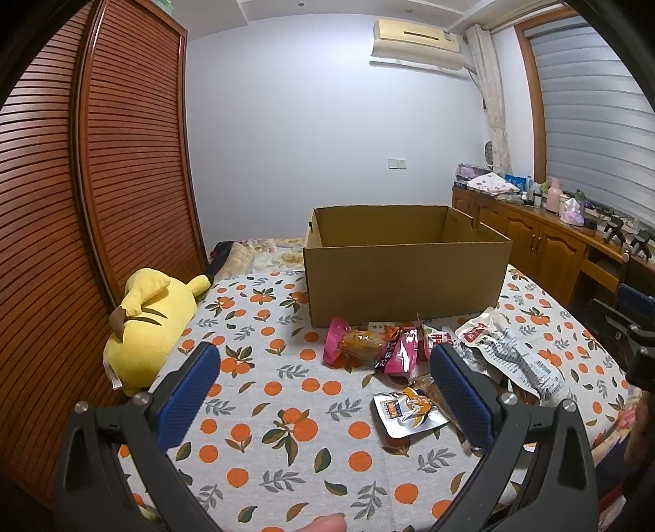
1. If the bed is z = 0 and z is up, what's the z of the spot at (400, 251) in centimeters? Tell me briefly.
It's 11.6 cm up.
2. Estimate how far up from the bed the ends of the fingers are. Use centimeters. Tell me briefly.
I'd estimate 13.9 cm.
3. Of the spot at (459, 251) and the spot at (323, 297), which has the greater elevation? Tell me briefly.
The spot at (459, 251) is higher.
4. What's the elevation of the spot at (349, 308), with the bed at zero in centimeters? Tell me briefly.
It's 3.5 cm up.
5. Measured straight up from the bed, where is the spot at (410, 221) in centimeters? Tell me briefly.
It's 9.3 cm up.
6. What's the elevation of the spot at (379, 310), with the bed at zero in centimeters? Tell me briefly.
Its height is 2.7 cm.
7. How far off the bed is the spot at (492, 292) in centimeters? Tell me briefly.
It's 3.9 cm up.
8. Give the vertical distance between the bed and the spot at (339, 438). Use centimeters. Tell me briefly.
Its height is 0.0 cm.
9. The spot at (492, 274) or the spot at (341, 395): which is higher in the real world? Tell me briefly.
It's the spot at (492, 274).
